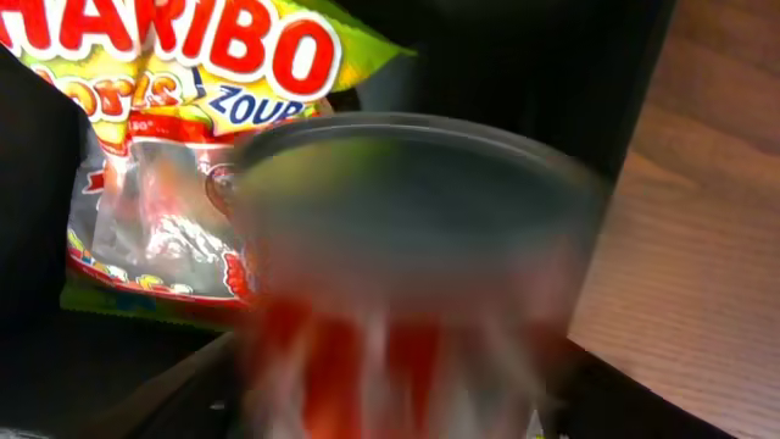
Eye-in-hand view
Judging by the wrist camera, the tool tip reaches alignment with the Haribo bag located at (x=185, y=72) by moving up.
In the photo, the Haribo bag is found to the left of the gripper.
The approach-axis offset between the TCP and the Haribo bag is 6 centimetres.
